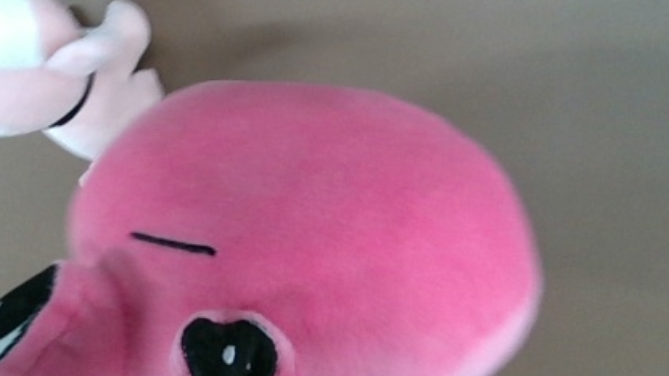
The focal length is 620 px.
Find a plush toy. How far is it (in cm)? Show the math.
Pixel: (327, 217)
Endpoints: (37, 275), (536, 259)
Span in the image = sqrt((536 - 37)**2 + (275 - 259)**2) = 499 px
Real span ~ 16.0 cm
Depth = focal length * real span / span in the image = 620 * 16.0 / 499 = 19.9 cm
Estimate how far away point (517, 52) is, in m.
0.42
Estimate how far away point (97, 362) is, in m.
0.16
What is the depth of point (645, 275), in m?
0.45
